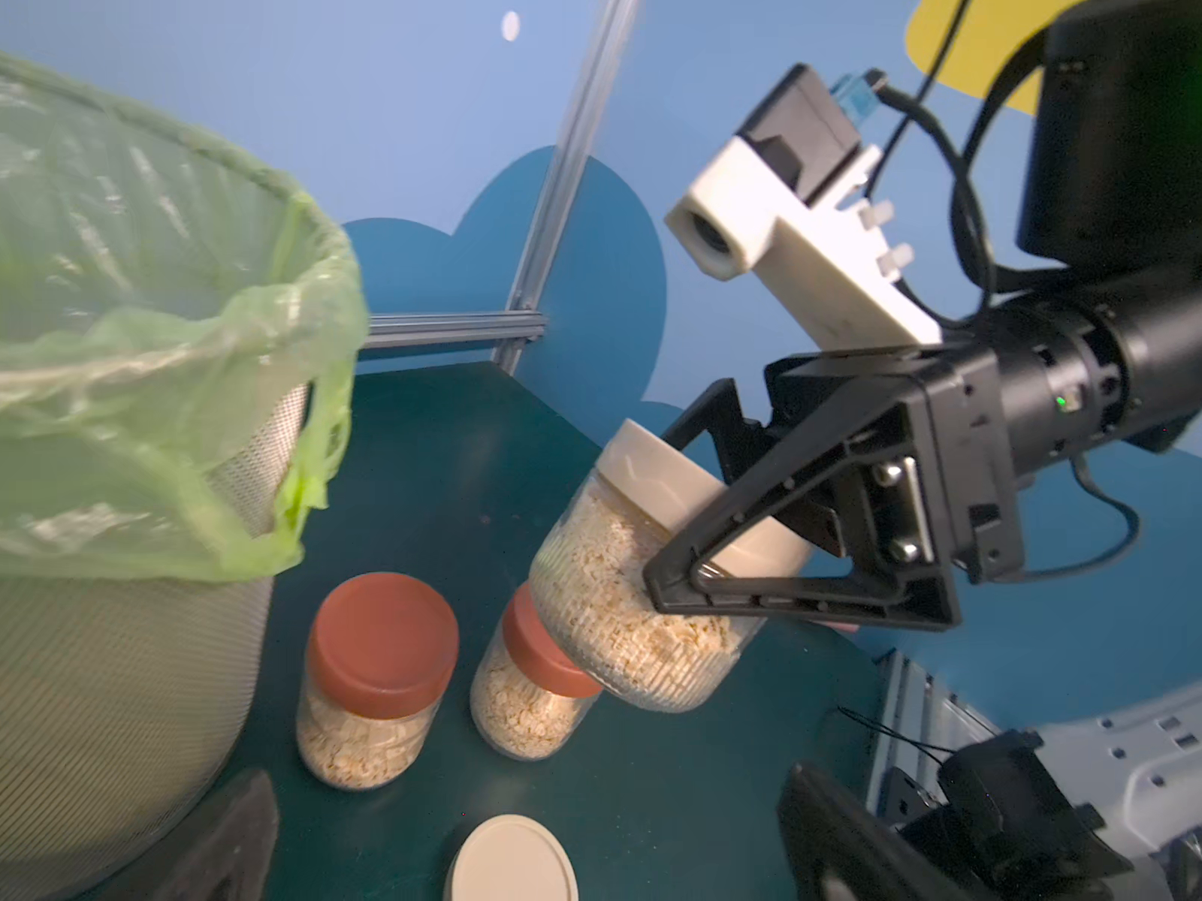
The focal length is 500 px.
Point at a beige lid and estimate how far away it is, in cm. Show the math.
Pixel: (510, 861)
Opposite edges: (455, 857), (567, 857)
Span in the image = 567 − 455 = 112 px
Physical span ≈ 7.0 cm
Depth = focal length × physical span ÷ span in the image = 500 × 7.0 ÷ 112 = 31.2 cm
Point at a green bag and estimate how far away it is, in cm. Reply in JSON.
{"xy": [89, 289], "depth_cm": 24.6}
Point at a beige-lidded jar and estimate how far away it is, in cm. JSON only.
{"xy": [660, 658], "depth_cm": 16.9}
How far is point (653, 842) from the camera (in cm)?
35.7
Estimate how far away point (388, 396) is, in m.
0.643
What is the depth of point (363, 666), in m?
0.256
